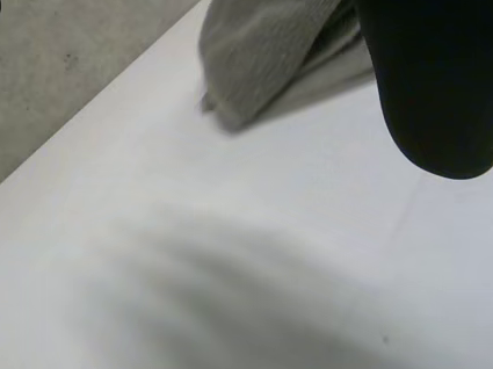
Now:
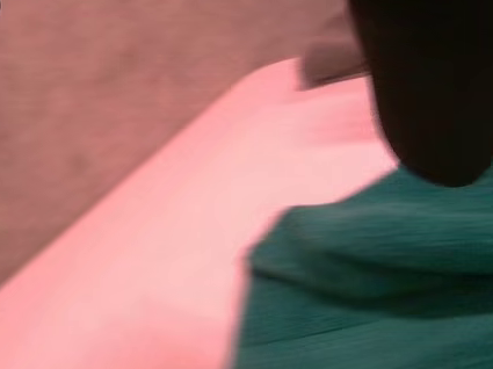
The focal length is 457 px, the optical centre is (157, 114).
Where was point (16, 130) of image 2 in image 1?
[7, 28]
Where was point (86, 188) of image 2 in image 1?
[81, 84]
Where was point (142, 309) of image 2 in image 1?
[134, 181]
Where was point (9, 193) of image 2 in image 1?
[7, 90]
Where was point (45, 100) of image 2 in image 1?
out of view
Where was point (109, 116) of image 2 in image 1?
[100, 12]
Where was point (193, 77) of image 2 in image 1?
out of view
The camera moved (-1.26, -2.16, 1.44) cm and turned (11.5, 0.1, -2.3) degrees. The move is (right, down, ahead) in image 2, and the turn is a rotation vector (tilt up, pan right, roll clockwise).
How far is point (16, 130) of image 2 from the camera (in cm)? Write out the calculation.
Match in image 1: (7, 28)
Lens distortion: small
Without the rotation = (7, 28) rotated by (-11.5, -0.1, 2.3) degrees = (11, 115)
Shift in y = 115 - 130 = -15 px
Pixels from centre = 115 - 114 = 1 px
Depth = (focal length * move down - pixels from centre * move ahead) / shift = (457 * (-2.16) - 1 * 1.44) / (-15) = (-987.12 - 1.44) / (-15) = -988.56 / (-15) = 65.9 cm
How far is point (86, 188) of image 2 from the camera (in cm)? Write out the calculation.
Match in image 1: (81, 84)
Lens distortion: small
Without the rotation = (81, 84) rotated by (-11.5, -0.1, 2.3) degrees = (79, 173)
Shift in y = 173 - 188 = -15 px
Pixels from centre = 173 - 114 = 59 px
Depth = (focal length * move down - pixels from centre * move ahead) / shift = (457 * (-2.16) - 59 * 1.44) / (-15) = (-987.12 - 84.96) / (-15) = -1072.08 / (-15) = 71.5 cm
